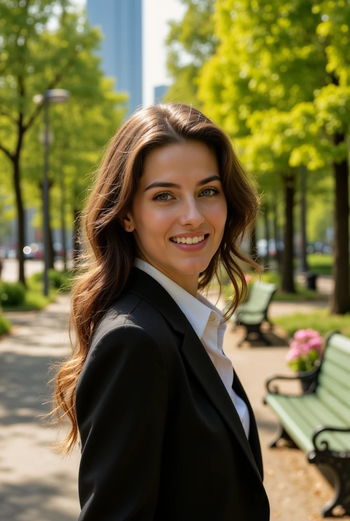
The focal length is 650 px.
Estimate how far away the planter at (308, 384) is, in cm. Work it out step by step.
Edge pixels: (309, 372), (309, 393)
Physical span ≈ 21.5 cm
Span in the image = 393 - 372 = 21 px
Distance from the camera = focal length · physical span / span in the image = 650 · 21.5 / 21 = 665.5 cm
